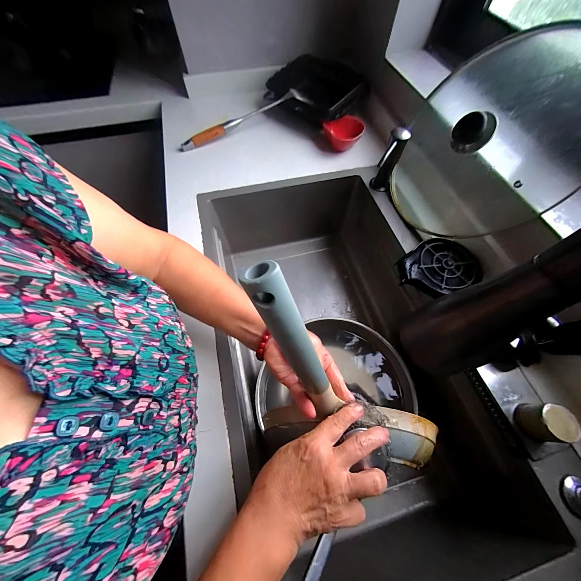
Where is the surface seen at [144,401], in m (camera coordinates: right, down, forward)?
(-0.115, 0.087, 0.194)

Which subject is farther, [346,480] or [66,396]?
[346,480]

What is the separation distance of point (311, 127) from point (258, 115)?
5.77 inches

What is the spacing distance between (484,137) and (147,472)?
1.966 feet

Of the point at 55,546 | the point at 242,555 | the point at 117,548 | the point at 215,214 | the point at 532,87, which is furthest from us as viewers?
the point at 215,214

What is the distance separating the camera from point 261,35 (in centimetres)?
67.8

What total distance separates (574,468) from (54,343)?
0.58 meters

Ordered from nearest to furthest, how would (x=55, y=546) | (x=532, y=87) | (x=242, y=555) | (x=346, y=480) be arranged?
1. (x=55, y=546)
2. (x=242, y=555)
3. (x=346, y=480)
4. (x=532, y=87)

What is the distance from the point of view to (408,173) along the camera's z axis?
540 millimetres

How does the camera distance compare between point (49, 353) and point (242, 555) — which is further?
point (242, 555)

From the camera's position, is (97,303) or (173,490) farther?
(173,490)

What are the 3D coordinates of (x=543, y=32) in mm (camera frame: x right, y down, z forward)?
(374, -382, 364)

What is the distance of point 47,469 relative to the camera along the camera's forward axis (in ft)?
0.46

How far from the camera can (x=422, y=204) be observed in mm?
559

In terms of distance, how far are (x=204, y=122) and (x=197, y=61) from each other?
31.4 cm

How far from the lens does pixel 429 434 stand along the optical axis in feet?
1.05

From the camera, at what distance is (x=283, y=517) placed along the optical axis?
0.711 feet

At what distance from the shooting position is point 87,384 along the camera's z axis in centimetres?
16.6

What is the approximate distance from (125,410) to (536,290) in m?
0.27

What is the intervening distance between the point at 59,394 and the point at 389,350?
1.725 feet

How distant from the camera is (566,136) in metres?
0.34

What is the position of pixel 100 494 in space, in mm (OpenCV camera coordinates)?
(-121, 130, 156)

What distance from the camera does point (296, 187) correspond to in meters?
0.58
